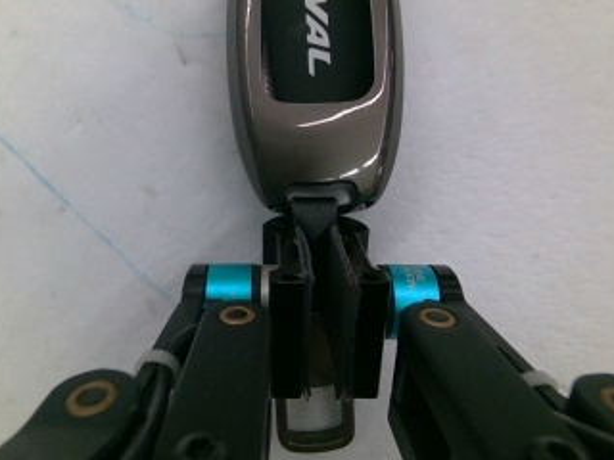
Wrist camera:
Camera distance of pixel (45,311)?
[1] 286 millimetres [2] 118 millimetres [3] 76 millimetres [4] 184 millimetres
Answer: 2
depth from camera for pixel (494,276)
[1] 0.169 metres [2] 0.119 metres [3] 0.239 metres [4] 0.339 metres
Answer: 2
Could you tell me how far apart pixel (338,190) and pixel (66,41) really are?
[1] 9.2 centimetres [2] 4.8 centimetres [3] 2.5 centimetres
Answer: 1
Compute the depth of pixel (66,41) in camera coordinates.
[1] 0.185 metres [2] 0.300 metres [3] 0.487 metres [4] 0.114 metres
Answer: 4
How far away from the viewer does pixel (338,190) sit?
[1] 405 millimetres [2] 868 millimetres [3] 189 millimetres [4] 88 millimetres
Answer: 4
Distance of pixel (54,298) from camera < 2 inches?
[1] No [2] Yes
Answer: 1
